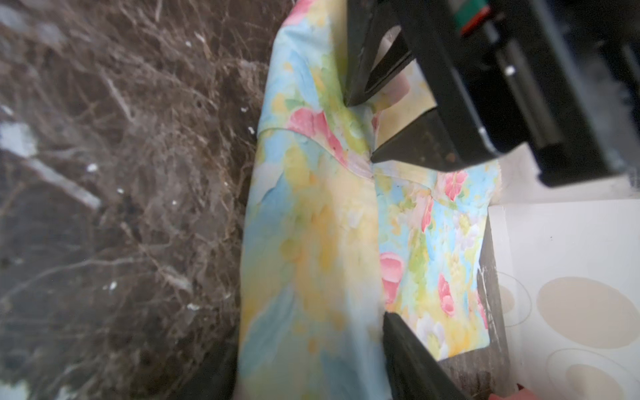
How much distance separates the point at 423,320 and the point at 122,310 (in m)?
0.177

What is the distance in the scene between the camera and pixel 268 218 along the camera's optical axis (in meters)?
0.089

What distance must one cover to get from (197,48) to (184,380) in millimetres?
122

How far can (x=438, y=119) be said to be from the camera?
0.073 m

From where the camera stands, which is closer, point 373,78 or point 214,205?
point 214,205

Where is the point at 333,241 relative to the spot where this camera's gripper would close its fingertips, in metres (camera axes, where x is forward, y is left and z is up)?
(0.002, -0.006, 0.034)

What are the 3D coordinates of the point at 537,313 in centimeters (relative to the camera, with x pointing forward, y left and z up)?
(38.7, -38.1, -18.5)

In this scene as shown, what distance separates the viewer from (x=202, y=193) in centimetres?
9.1

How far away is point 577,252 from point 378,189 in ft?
1.385

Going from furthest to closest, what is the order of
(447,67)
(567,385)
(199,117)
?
(567,385) > (199,117) > (447,67)

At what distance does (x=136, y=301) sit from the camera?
75mm

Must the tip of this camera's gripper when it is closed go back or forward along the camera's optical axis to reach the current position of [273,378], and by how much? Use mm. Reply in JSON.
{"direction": "back", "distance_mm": 22}

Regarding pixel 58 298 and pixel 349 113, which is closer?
pixel 58 298

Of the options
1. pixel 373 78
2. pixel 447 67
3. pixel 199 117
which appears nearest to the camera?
pixel 447 67

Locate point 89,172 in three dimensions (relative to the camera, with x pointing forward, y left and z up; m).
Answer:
(0.070, 0.072, 0.008)

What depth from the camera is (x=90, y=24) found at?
7.3 centimetres

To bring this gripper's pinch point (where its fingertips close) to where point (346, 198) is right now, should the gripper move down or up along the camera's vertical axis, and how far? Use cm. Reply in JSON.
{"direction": "up", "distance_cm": 5.1}

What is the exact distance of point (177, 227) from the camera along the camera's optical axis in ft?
0.277

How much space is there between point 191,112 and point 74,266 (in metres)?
0.061

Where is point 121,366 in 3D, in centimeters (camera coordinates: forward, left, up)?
(7.1, 6.3, -5.0)

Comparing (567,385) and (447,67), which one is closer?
(447,67)

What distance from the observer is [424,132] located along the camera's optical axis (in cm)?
8.2

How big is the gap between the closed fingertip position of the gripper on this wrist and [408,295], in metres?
0.090

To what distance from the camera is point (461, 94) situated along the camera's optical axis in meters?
0.063

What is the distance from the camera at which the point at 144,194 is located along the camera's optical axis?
0.258 ft

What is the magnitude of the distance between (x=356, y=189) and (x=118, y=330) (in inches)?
4.20

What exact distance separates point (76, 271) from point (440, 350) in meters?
0.222
